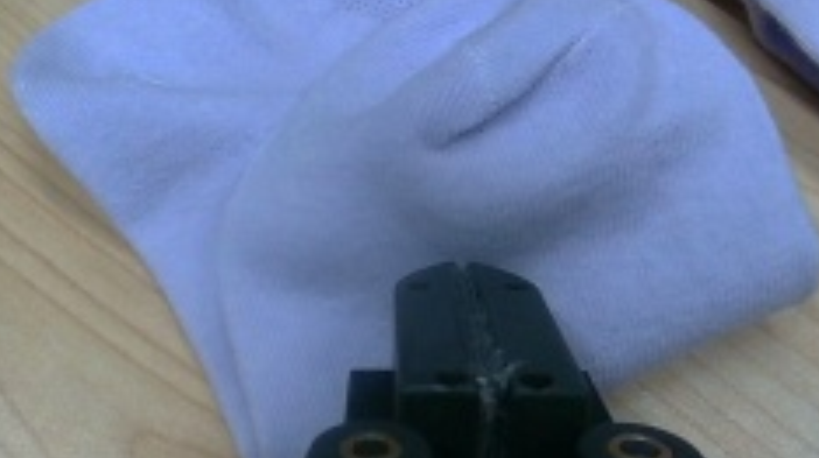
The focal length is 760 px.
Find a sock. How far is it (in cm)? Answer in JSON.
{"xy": [537, 131], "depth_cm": 9.1}
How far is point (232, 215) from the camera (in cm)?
10.0
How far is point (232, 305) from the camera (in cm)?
9.8
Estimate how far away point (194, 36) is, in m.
0.118
